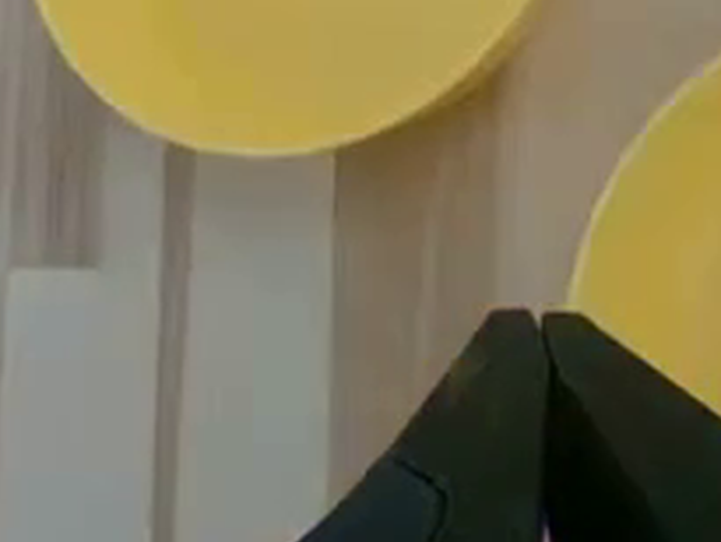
### From this vantage point, how far off is point <652, 100> in inches?
9.2

### Tell me the distance from the camera to point <12, 153>. In inches, please.
11.5

### Tell me the distance from the camera to point <237, 314>. In inches, please.
10.5

### If I'm looking through this camera, how far away is point <26, 156> in inches?
11.4

### Tell me how far into the scene point <188, 385> sits, measured from the camera. In inches, please.
10.7

